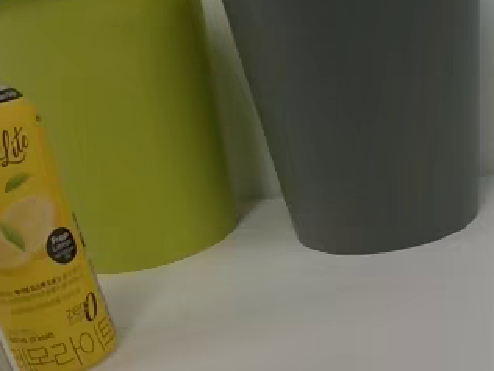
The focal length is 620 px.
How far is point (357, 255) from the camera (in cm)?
46.8
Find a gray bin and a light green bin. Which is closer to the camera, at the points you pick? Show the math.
Gray bin: pixel (358, 60), depth: about 40.0 cm
Light green bin: pixel (124, 91), depth: about 47.3 cm
Comparison: 40.0 < 47.3
Closer: gray bin
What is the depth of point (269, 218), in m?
0.599
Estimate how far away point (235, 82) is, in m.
0.603
